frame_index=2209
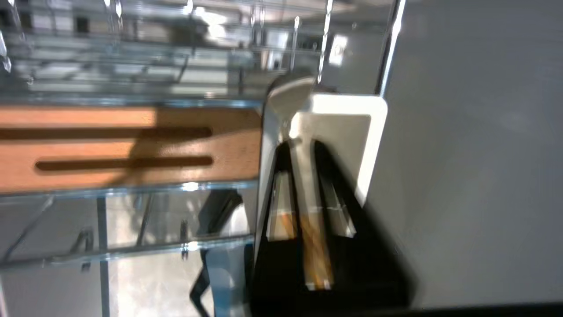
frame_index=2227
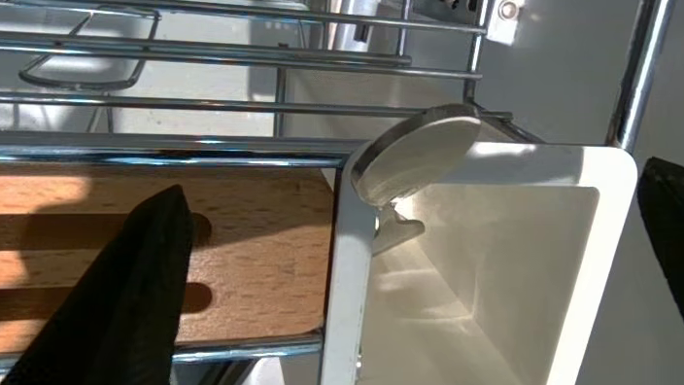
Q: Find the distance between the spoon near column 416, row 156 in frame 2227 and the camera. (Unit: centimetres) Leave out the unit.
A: 14.6
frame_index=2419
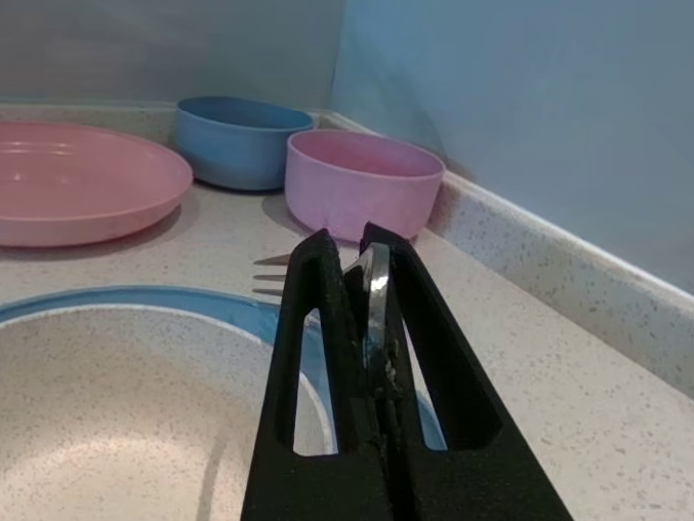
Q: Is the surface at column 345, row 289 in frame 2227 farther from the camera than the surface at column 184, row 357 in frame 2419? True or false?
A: false
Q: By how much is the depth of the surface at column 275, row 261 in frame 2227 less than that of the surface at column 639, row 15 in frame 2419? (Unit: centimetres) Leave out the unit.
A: 19.3
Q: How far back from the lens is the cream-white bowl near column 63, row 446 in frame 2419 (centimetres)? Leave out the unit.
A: 21.1
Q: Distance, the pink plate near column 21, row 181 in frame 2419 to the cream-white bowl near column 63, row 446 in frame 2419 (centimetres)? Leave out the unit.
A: 30.7
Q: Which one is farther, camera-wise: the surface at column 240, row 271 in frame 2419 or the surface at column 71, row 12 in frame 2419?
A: surface at column 71, row 12 in frame 2419
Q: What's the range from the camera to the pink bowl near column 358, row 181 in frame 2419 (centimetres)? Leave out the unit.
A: 42.6
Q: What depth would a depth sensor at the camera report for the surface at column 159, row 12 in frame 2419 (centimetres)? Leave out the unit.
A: 56.0
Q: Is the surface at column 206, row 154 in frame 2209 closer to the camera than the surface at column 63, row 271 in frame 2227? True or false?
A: false
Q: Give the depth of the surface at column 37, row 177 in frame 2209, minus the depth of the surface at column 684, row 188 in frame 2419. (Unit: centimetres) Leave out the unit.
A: -18.6
